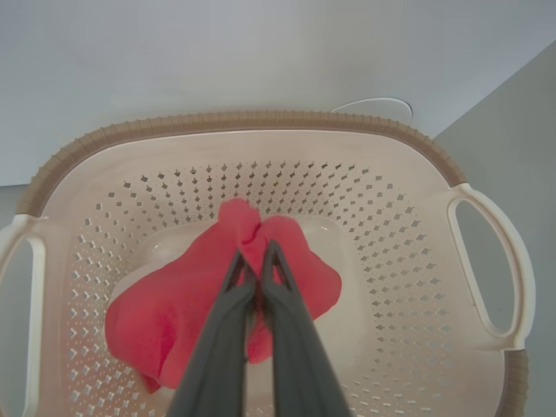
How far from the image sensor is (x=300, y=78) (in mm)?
209

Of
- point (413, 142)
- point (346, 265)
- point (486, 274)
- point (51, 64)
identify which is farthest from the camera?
point (486, 274)

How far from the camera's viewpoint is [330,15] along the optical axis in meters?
0.167

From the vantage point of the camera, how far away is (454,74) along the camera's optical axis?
0.788 ft

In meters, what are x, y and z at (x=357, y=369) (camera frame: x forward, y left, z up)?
(0.250, -0.072, -0.146)

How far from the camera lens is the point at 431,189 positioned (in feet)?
0.691

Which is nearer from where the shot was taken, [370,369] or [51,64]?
[51,64]

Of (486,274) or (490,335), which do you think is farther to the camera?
(486,274)

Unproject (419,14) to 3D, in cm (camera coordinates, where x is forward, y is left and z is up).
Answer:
(17.8, -8.6, 11.9)

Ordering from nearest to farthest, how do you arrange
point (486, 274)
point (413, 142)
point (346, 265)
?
point (413, 142) < point (346, 265) < point (486, 274)

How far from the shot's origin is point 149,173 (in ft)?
0.737

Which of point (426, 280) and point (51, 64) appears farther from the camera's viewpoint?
point (426, 280)

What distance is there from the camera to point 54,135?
0.208 m

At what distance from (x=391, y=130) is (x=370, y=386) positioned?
0.204 metres

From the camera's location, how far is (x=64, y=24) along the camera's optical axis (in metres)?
0.135

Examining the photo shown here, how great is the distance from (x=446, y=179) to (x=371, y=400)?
6.94 inches

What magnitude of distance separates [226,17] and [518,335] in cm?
23.9

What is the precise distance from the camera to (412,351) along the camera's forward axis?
8.47 inches

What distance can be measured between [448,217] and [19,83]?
29.2cm

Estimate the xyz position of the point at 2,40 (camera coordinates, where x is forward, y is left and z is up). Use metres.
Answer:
(0.133, 0.143, 0.088)

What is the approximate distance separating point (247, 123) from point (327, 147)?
67 millimetres

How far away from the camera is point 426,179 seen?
0.693 ft

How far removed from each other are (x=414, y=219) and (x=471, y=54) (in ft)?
0.436
